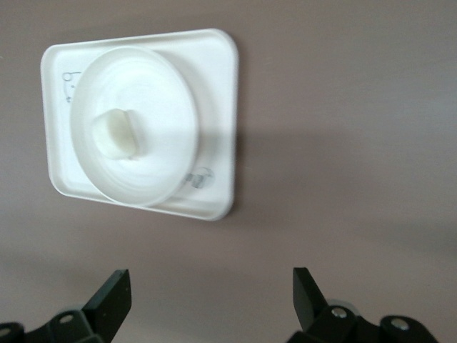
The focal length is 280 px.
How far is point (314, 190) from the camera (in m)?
0.301
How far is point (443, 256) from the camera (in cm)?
26.5
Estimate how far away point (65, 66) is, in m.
0.404
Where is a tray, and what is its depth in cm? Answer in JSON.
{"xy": [218, 93], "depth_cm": 31.9}
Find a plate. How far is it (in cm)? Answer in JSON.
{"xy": [164, 107], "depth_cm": 34.6}
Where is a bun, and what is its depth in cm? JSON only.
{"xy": [114, 132], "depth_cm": 33.9}
